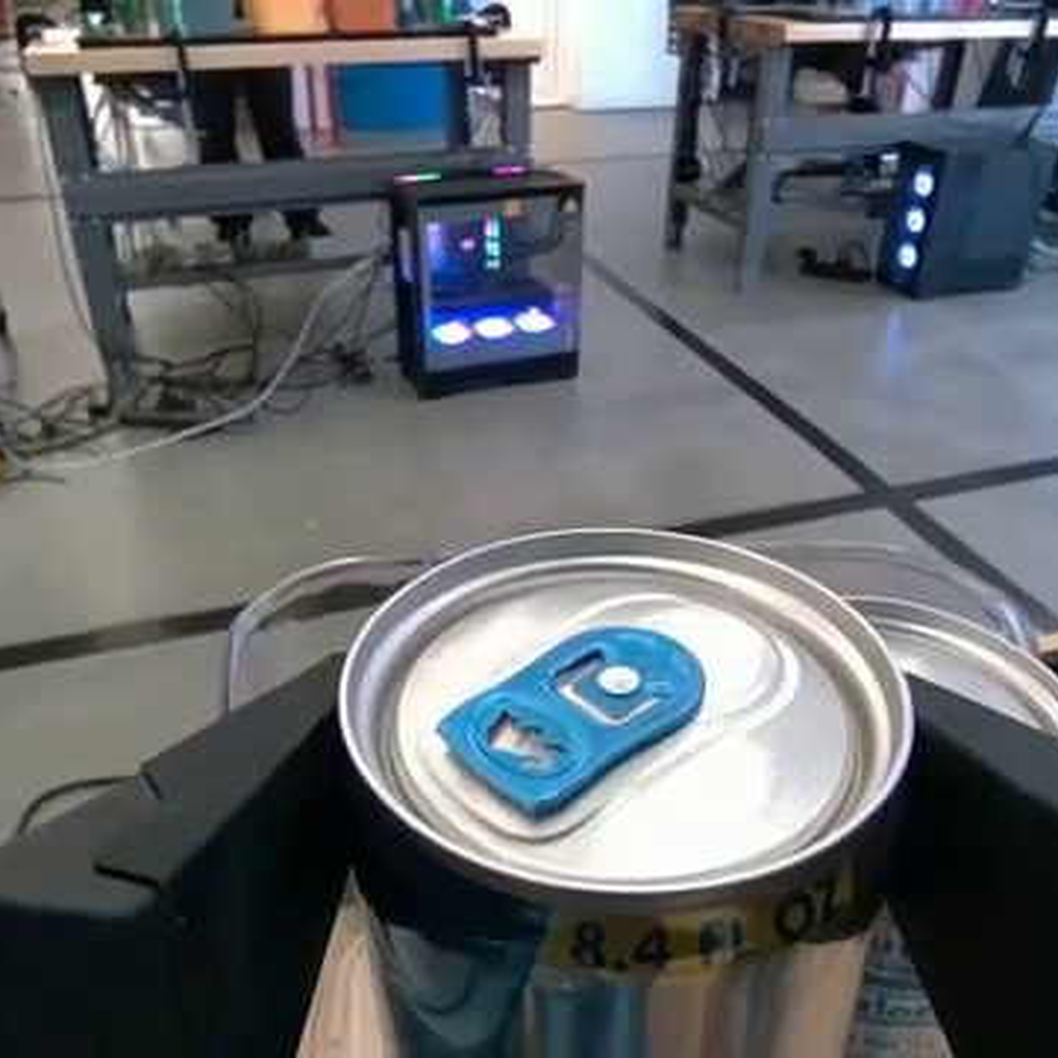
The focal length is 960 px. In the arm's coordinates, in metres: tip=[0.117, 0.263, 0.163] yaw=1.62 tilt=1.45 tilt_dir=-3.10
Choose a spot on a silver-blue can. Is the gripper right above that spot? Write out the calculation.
Silver-blue can: at (621, 771)
Going straight down, the gripper lands at: (608, 703)
Error right in the picture ≈ -0.001 m
Error up in the picture ≈ -0.026 m
Picture right, in the arm's axes = (cos(yaw), sin(yaw)) = (cos(1.62), sin(1.62)) = (-0.049, 0.999)
Picture up, in the arm's axes = (-sin(yaw), cos(yaw)) = (-0.999, -0.049)
Move = error right · picture right + error up · picture up = -0.001 · (-0.049, 0.999) + (-0.026) · (-0.999, -0.049) = (0.026, 0.000) m
Target = tip + move = (0.117, 0.263) + (0.026, 0.000) = (0.143, 0.263) m
Length of the move = √(0.026² + 0.000²) = 0.026 m
Lined up (within 0.02 m)? 0.026 ≥ 0.02, so no
